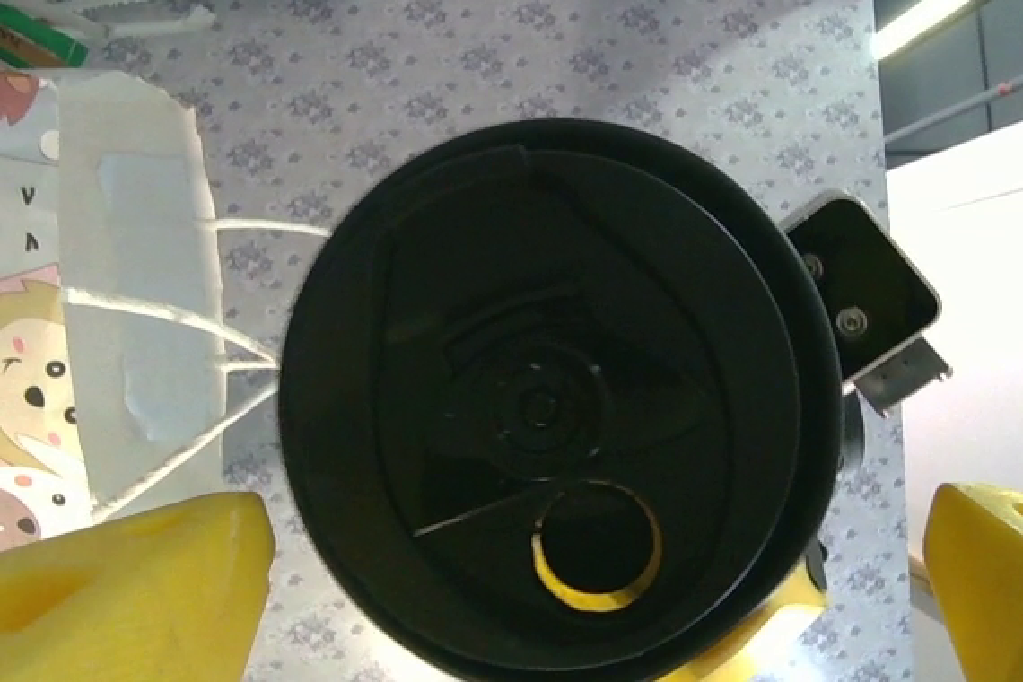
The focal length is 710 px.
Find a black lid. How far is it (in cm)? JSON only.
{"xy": [548, 352], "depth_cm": 9.5}
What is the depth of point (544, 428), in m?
0.095
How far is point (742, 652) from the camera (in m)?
0.116
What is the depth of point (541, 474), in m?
0.095
